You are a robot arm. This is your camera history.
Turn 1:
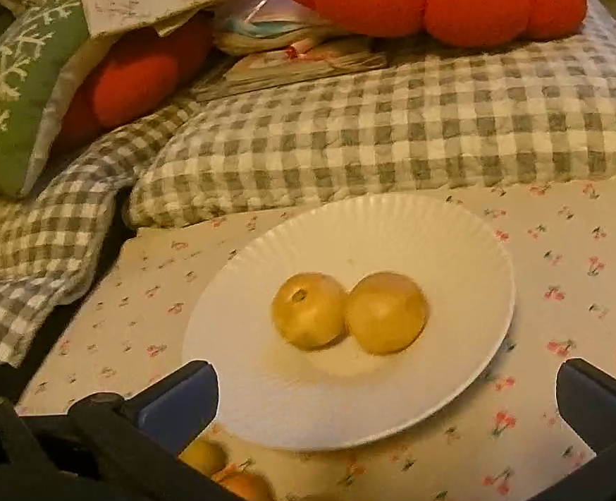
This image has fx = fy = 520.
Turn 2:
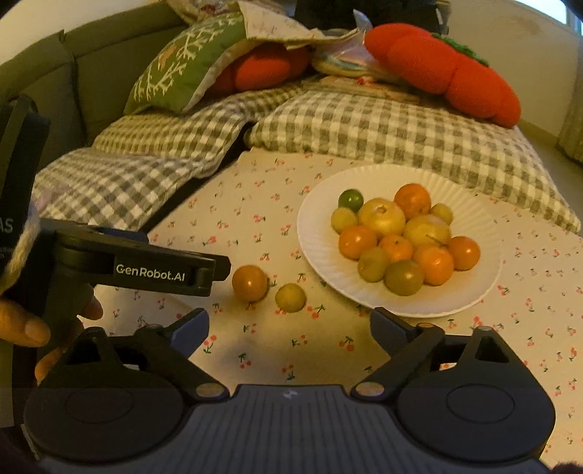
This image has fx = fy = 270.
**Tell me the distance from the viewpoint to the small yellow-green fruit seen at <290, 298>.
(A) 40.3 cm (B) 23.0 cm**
B

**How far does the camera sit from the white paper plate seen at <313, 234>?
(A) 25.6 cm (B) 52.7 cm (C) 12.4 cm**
A

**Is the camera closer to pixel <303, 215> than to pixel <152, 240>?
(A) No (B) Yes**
B

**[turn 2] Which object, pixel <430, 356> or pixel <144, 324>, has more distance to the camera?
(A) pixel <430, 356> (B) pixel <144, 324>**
B

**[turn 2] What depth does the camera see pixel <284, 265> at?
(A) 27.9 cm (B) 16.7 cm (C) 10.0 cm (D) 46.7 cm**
A

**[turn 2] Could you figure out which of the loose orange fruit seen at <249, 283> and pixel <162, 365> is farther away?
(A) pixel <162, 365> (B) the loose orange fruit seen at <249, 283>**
B

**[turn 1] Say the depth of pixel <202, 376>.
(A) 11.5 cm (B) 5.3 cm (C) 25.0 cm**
A

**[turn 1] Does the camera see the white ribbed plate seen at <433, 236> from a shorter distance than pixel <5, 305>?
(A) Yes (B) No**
A

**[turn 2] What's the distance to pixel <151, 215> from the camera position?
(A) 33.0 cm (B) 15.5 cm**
A

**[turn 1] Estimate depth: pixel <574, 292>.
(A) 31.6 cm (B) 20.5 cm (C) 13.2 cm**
A

